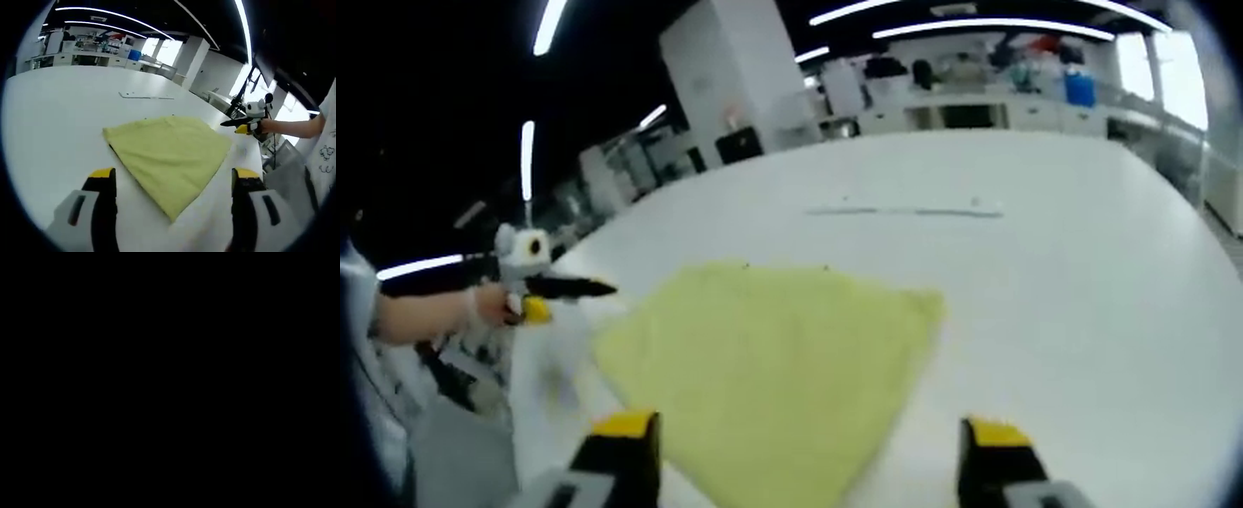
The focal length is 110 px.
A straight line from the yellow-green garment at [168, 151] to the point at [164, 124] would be 10.3 cm long.
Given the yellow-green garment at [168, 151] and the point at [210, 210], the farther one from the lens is the yellow-green garment at [168, 151].
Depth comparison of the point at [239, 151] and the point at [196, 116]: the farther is the point at [196, 116].
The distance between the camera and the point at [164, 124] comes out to 31.8 cm.
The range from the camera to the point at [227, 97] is 440.7 cm.
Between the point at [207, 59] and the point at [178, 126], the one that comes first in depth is the point at [178, 126].
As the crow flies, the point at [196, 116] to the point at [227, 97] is 467.0 cm.
